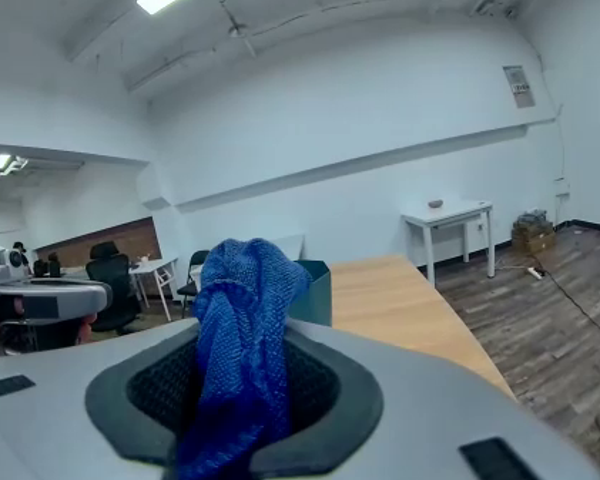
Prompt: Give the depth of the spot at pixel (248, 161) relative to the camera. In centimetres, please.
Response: 250.0

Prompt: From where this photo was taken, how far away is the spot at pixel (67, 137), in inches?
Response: 44.1

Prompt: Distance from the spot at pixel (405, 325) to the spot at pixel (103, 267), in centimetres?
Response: 282.2

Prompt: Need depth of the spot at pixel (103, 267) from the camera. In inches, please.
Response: 72.6

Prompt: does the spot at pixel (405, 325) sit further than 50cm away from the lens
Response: Yes

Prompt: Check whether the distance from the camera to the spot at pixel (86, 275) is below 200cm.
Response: No

